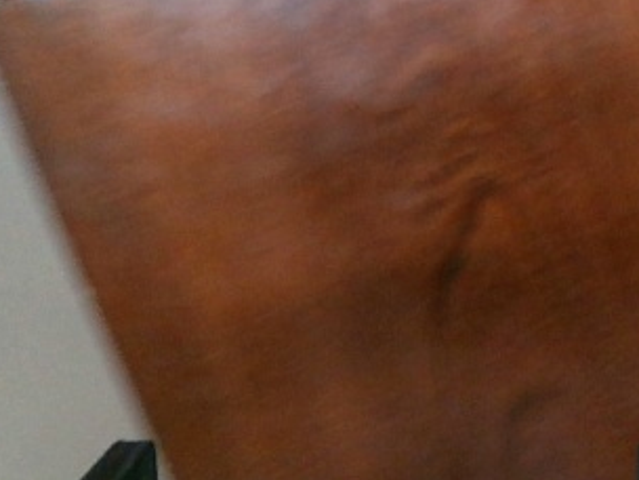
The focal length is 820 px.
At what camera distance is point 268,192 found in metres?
0.306

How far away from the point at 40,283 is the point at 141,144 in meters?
0.289

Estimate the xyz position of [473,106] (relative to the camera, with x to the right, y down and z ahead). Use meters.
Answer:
(0.056, -0.048, 0.287)

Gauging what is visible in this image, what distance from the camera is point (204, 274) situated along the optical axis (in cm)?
32.0

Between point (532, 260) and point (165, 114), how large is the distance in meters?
0.145

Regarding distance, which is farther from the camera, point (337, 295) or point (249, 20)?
point (337, 295)

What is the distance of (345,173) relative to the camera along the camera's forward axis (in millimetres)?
300

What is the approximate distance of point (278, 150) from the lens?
300 millimetres

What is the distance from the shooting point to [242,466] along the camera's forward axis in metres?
0.346

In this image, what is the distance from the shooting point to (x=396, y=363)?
0.324 m

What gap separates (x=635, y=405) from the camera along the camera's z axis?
0.319 metres

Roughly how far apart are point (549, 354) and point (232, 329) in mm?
123

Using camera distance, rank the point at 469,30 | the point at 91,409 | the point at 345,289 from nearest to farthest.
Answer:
the point at 469,30 < the point at 345,289 < the point at 91,409

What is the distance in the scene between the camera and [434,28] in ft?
0.917

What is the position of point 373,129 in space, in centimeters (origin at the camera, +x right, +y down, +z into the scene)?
(2.0, -4.0, 29.4)

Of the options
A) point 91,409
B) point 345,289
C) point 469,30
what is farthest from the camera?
point 91,409

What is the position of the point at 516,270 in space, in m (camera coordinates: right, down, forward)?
(0.075, 0.012, 0.306)

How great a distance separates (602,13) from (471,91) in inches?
2.12

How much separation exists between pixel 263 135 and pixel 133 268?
72mm

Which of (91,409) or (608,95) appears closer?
(608,95)

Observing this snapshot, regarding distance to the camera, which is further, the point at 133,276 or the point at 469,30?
the point at 133,276

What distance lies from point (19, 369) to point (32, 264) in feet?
0.248

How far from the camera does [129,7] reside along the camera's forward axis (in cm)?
28.9
